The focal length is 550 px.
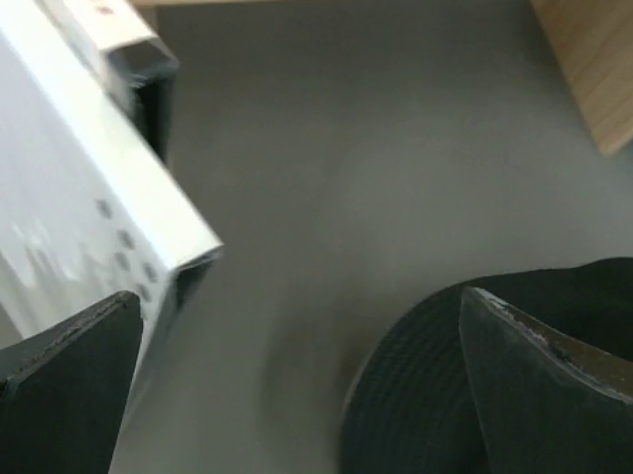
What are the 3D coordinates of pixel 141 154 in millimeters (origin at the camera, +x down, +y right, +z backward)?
(-29, -61, -189)

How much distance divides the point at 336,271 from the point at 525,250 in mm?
157

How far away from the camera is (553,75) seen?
52.4cm

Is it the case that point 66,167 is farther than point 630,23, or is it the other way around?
point 630,23

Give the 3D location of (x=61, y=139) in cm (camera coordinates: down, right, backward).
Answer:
(-3.6, -9.4, -19.6)

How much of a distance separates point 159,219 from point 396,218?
0.938 feet

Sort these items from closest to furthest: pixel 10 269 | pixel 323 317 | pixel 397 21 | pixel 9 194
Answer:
pixel 9 194, pixel 10 269, pixel 323 317, pixel 397 21

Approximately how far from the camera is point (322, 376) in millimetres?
384

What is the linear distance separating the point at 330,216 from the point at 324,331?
0.303 feet

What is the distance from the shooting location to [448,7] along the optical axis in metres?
0.54

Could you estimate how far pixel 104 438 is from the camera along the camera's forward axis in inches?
4.74

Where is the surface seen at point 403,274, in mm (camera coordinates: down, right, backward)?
(28, 66, -423)

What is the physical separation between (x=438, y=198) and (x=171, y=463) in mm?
282

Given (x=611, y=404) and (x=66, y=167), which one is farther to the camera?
(x=66, y=167)

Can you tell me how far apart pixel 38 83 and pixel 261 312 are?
0.24 meters

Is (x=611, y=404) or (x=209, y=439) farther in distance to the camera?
(x=209, y=439)

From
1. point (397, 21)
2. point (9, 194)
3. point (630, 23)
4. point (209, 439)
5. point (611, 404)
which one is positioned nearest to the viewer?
point (611, 404)

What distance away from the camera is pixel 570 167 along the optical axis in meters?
0.48

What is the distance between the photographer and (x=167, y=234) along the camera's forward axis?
7.02 inches

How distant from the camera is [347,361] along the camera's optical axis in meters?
0.39

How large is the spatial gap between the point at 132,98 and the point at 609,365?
0.535ft

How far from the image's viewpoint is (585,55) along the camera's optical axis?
1.622ft

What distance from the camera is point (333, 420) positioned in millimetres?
374
